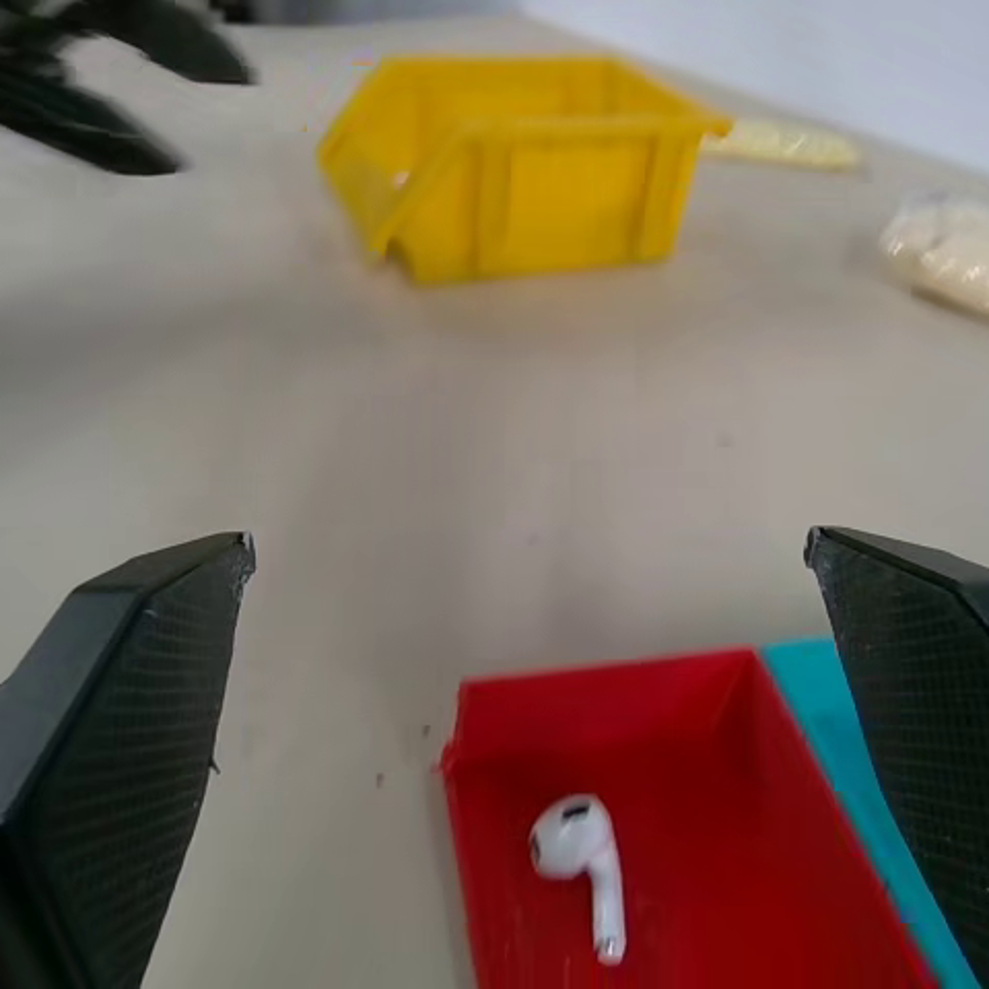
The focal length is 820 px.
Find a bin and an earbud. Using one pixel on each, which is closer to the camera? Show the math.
Bin: pixel (470, 165), depth ~ 35.5 cm
Earbud: pixel (575, 833), depth ~ 18.4 cm
Depths: 18.4 < 35.5
Closer: earbud
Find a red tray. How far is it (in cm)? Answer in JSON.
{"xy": [695, 814], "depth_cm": 19.7}
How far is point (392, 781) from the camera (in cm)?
20.6
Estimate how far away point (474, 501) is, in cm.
29.1
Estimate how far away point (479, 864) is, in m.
0.19
